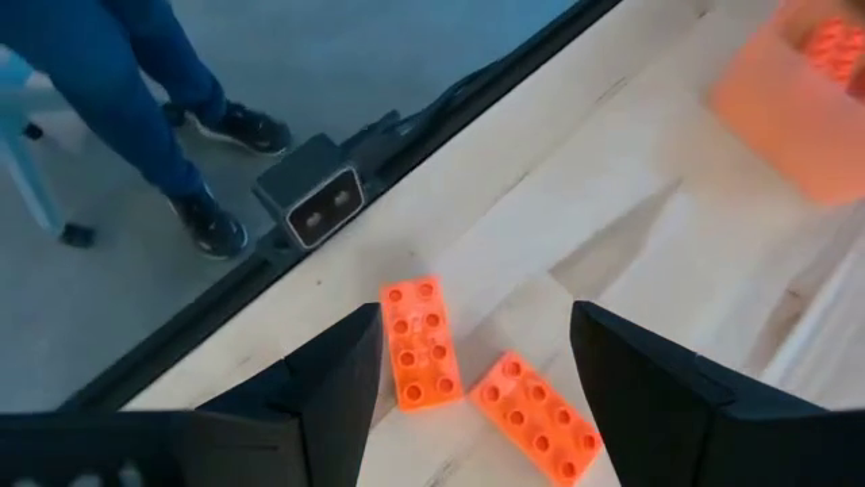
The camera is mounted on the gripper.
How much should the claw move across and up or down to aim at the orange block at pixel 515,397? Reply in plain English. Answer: For a straight-on approach to the orange block at pixel 515,397, shift the end effector 2.6 centimeters right and 8.9 centimeters down.
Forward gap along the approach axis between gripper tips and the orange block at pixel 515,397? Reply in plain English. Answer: Along where the gripper points, the separation between its tips and the orange block at pixel 515,397 is 7.8 centimeters.
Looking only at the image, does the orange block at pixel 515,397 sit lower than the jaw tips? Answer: Yes.
